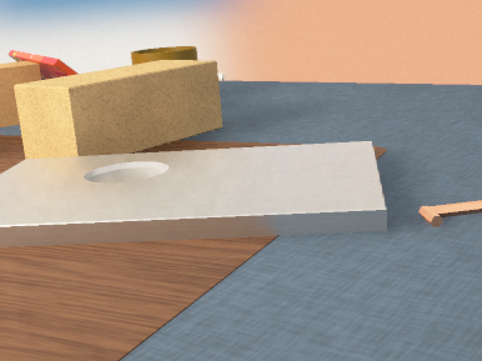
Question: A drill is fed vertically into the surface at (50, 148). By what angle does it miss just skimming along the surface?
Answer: 0°

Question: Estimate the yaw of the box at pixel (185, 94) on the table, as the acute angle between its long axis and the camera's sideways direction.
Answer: 49°

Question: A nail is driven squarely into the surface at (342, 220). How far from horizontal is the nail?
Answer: 0°

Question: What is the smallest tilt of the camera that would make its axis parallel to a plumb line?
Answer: 75°

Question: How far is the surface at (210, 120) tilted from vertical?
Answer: 0°

